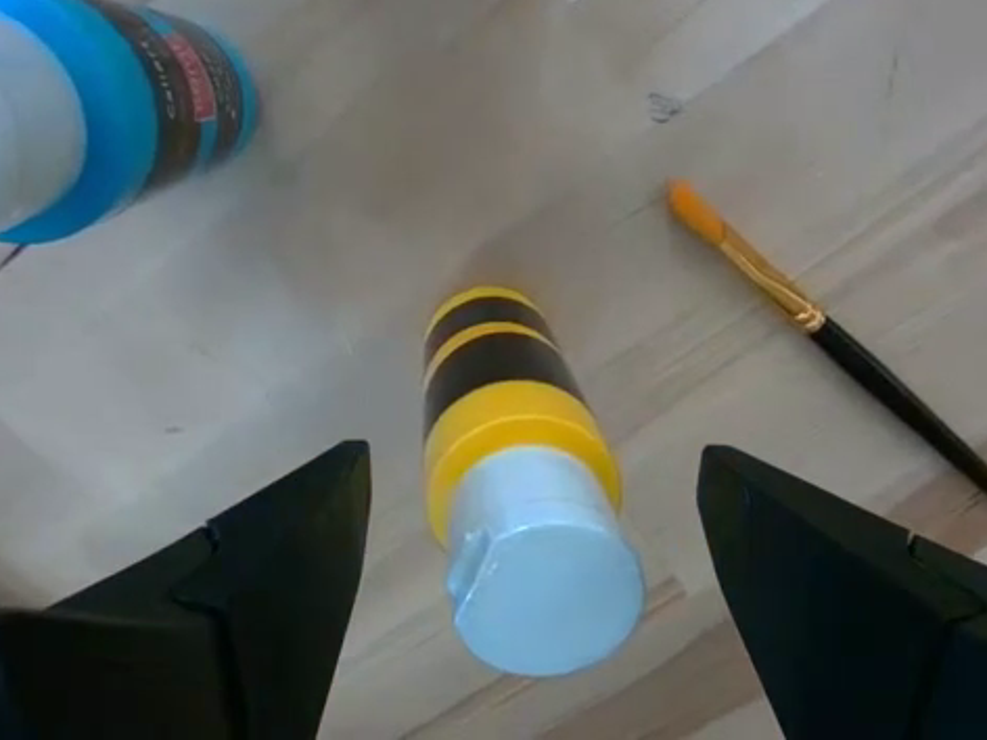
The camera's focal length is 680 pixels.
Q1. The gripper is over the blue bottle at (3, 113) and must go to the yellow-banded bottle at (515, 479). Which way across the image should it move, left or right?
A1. right

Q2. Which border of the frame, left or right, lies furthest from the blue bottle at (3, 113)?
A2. right

